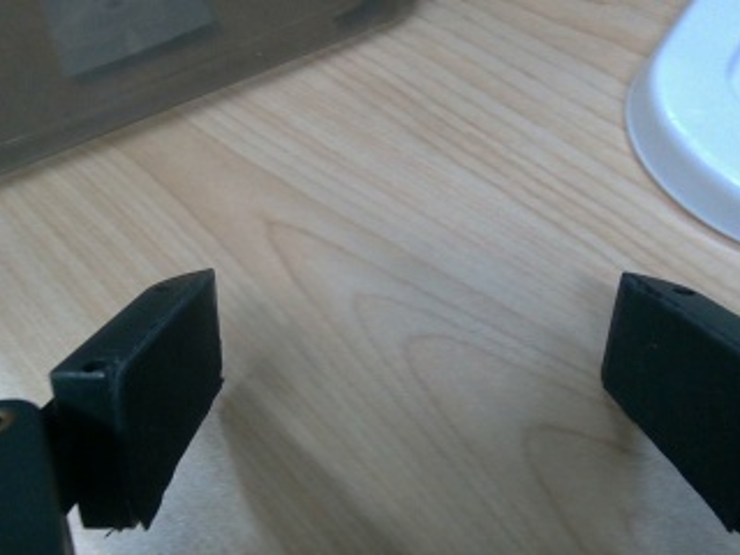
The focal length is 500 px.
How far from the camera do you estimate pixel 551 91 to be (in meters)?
0.143

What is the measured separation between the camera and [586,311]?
0.110 metres

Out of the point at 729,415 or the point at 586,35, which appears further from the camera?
the point at 586,35

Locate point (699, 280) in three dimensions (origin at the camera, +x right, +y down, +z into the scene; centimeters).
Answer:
(7.3, 0.1, 11.2)

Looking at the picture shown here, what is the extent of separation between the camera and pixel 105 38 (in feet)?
0.548

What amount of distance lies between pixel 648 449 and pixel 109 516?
91mm

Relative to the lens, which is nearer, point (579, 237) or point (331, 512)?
point (331, 512)

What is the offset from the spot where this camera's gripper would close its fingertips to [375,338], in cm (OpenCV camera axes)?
(-0.6, 0.7, -0.3)

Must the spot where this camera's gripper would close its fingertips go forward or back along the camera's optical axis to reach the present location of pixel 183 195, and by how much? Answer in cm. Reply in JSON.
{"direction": "forward", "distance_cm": 2.0}

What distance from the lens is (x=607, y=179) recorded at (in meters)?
0.127

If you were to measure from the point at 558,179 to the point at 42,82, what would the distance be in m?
0.160

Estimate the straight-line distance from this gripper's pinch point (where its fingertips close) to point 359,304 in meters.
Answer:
0.010

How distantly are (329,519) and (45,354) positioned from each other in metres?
0.074

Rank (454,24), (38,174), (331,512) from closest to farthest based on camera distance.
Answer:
(331,512) < (38,174) < (454,24)

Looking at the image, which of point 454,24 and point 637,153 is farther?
point 454,24

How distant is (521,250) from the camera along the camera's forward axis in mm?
118

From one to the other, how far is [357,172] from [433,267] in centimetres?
3.5

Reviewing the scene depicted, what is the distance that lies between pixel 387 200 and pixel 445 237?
18 millimetres

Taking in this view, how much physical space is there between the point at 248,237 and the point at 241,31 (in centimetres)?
8.3

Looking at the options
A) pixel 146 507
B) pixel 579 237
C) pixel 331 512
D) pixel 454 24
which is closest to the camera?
pixel 146 507

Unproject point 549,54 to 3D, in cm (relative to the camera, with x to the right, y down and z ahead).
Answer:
(5.4, -6.7, 15.1)

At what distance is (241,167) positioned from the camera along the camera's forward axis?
0.446ft

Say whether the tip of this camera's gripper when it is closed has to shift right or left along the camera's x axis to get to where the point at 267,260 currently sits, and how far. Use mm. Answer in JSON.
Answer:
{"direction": "left", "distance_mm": 32}

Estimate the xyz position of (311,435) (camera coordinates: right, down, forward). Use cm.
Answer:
(-1.2, 3.2, 10.0)

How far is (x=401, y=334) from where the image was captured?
0.360 ft

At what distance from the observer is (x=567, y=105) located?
0.140 meters

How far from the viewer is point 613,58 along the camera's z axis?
0.148 metres
